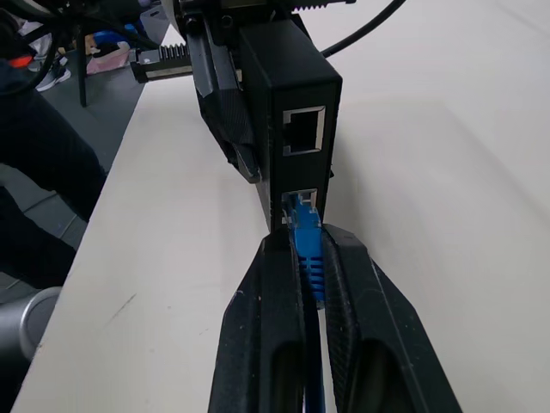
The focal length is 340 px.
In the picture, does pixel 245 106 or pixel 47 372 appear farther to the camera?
pixel 47 372

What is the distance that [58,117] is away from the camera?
76.6 cm

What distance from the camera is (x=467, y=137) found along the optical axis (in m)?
0.233

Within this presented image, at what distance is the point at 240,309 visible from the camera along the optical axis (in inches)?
2.62

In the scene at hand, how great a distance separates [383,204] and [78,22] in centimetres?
22.8

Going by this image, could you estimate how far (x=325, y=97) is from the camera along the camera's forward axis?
93 millimetres

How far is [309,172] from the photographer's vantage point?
0.106 metres

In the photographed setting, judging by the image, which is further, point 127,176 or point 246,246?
point 127,176

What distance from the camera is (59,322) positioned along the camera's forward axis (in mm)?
179

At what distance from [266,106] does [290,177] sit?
25mm

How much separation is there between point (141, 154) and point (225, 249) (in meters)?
0.124

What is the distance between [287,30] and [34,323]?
329mm

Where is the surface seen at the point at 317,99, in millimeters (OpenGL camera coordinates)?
(13, 29, -92)

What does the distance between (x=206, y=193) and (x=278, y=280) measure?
6.47 inches

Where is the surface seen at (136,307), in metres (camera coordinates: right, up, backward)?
(-0.072, -0.054, -0.179)

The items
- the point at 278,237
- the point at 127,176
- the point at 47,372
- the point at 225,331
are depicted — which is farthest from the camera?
the point at 127,176

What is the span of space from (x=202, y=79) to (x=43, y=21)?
0.584 feet

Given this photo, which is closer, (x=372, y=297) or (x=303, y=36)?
(x=372, y=297)

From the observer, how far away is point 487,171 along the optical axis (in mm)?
211

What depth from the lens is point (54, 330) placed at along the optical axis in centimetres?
17.6

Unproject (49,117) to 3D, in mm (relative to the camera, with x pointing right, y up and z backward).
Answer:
(-488, 196, -739)

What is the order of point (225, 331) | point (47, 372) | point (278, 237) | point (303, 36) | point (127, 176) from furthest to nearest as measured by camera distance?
point (127, 176) → point (47, 372) → point (303, 36) → point (278, 237) → point (225, 331)

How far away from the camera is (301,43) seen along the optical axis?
0.101 metres
